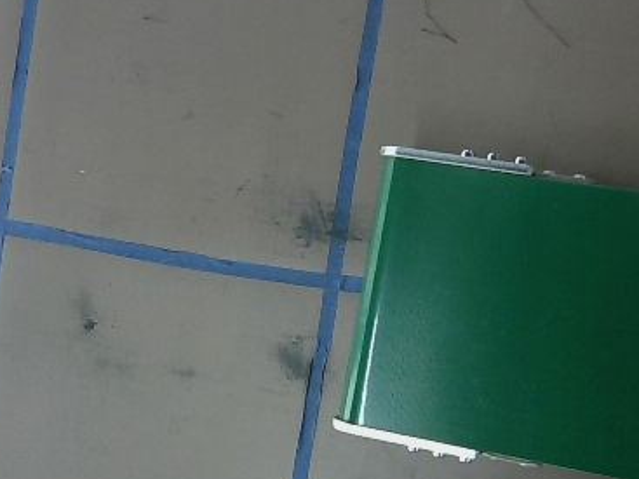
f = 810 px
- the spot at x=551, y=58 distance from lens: 19.8 in
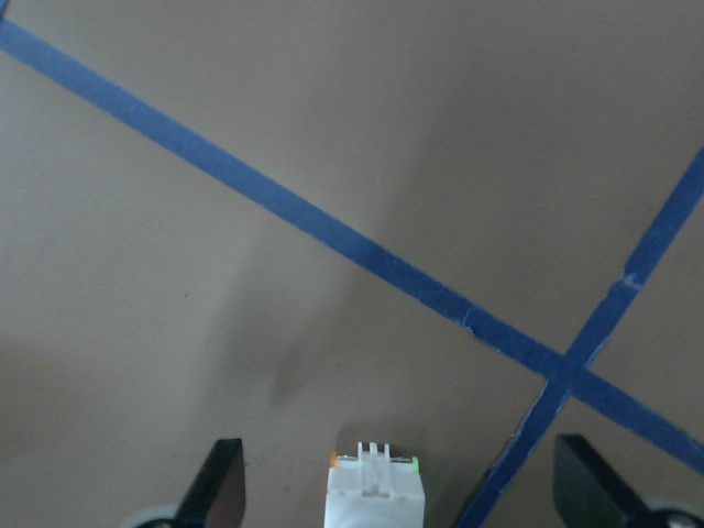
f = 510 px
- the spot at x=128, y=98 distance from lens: 6.7 in
